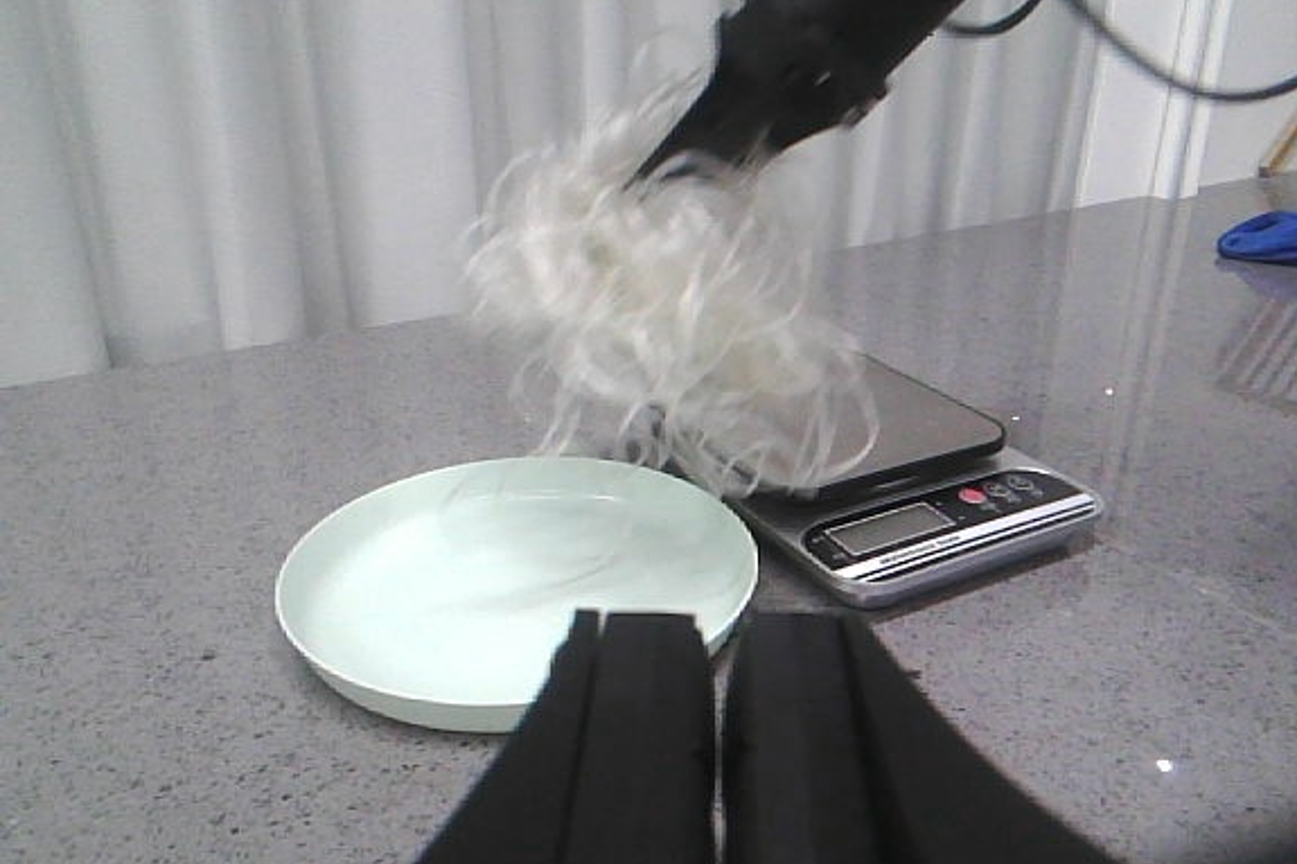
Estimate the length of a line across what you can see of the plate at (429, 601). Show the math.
Actual size ~ 17.5 cm
Edges: (309, 661), (719, 503)
Size in pixels = sqrt((719 - 309)**2 + (661 - 503)**2) = 439 px
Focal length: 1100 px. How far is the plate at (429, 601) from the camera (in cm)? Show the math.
Distance from the camera = focal length * actual size / size in pixels = 1100 * 17.5 / 439 = 43.8 cm
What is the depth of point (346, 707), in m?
0.381
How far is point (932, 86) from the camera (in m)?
1.018
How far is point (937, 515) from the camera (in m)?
0.472
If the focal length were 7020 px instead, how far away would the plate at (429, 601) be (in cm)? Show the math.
Distance from the camera = focal length * actual size / size in pixels = 7020 * 17.5 / 439 = 279.8 cm
